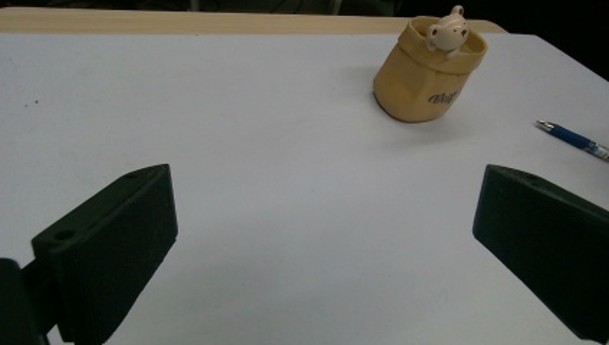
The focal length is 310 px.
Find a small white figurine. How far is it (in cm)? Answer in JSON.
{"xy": [447, 32], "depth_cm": 24.1}
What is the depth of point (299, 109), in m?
0.29
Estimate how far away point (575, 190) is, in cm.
29.6
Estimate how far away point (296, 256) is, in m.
0.20
